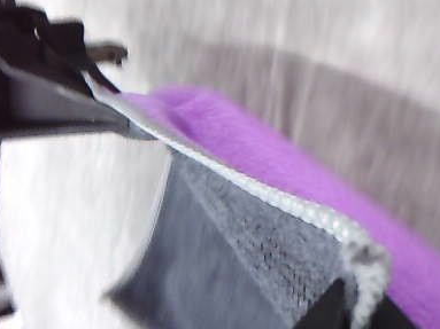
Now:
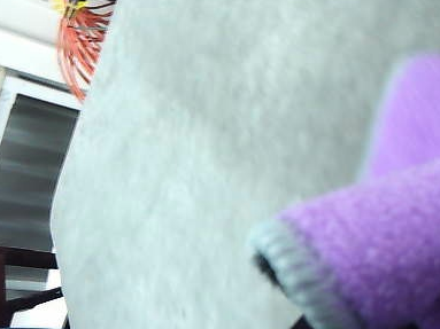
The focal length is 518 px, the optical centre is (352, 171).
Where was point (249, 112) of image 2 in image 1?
[96, 164]
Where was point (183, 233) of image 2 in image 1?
[73, 255]
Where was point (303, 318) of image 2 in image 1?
on the gripper
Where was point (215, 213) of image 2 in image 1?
[87, 240]
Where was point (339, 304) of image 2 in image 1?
moved
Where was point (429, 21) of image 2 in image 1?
hidden
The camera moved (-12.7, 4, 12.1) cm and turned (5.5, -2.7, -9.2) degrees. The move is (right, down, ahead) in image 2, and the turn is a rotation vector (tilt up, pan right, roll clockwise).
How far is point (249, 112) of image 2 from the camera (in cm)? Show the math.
Same point in image 1: (96, 164)
Lens distortion: small
Without the rotation = (96, 164) rotated by (-5.5, 2.7, 9.2) degrees = (126, 175)
Disparity in x = 126 - 249 = -123 px
Pixels from centre = 126 - 352 = -226 px
Depth = (focal length * move right - pixels from centre * move ahead) / disparity = (518 * (-12.7) - (-226) * 12.1) / (-123) = (-6578.6 - (-2734.6)) / (-123) = -3844 / (-123) = 31.3 cm
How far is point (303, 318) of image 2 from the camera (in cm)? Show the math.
Same point in image 1: it moves with the camera, so can't triangulate
Estimated depth: about 10.2 cm
